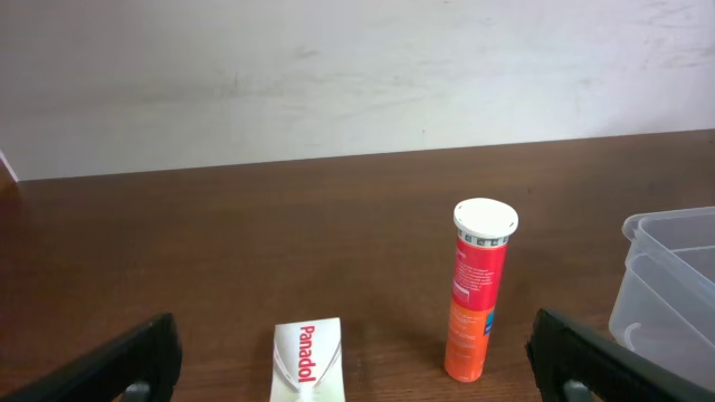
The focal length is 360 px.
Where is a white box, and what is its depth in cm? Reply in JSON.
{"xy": [306, 341], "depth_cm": 26.2}
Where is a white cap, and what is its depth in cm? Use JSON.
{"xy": [485, 217], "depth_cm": 20.0}
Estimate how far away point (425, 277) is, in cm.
35.6
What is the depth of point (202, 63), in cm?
54.0
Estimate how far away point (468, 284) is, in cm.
21.3
